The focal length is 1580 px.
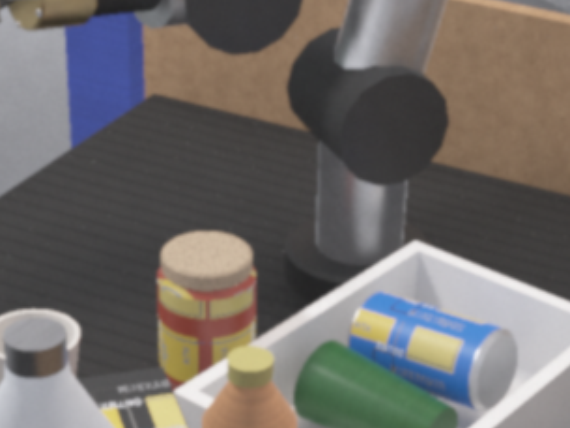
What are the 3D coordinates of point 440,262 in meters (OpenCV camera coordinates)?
(0.130, 0.040, 1.323)

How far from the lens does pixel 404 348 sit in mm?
1205

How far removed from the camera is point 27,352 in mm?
757

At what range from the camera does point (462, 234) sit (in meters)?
1.52

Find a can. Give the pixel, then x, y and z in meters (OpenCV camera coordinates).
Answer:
(436, 350), at (0.114, 0.103, 1.188)

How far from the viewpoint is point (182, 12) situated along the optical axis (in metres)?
1.26

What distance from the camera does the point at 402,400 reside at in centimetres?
116.3

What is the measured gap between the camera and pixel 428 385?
1.20 metres

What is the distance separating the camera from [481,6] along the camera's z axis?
1.56 m

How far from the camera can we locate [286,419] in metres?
1.03
